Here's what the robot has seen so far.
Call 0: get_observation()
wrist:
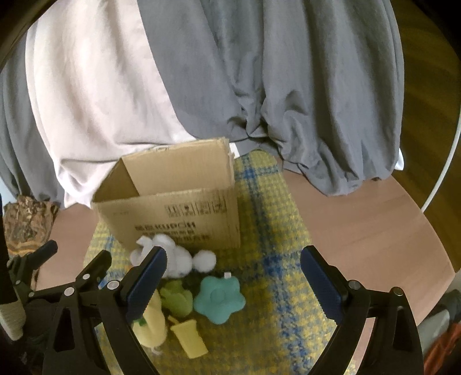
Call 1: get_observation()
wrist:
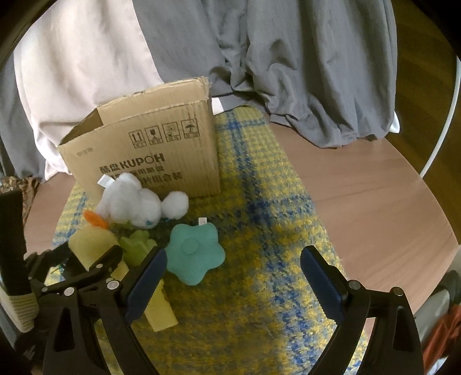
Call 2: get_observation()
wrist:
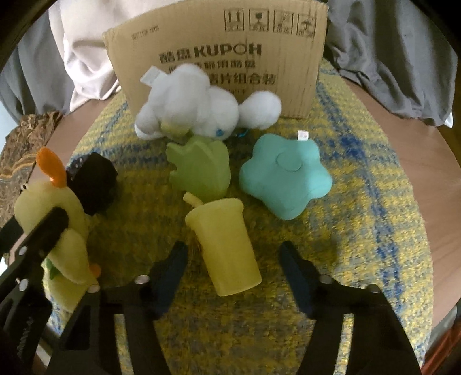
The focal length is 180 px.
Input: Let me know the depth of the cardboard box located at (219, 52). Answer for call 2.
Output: 12.9 cm
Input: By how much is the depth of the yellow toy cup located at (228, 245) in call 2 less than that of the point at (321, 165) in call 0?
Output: 33.8 cm
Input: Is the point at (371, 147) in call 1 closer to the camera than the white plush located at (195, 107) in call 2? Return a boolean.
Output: false
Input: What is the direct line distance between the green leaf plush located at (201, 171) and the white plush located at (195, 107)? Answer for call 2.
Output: 4.9 cm
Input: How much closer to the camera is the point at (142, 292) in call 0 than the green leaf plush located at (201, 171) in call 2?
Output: 4.9 cm
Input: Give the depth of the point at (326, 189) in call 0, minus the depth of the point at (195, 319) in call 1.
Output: 24.1 cm
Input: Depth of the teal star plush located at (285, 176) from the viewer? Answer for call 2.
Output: 13.1 cm
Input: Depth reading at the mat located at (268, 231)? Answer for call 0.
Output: 34.4 cm
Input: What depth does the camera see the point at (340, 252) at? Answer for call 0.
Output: 29.4 cm
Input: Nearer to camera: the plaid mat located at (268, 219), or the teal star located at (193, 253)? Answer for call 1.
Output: the teal star
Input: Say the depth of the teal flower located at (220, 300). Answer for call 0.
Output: 23.1 cm
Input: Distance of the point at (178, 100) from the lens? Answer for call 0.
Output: 41.9 cm
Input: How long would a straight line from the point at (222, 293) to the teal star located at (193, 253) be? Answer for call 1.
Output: 5.7 cm
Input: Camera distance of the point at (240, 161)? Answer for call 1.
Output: 33.0 cm
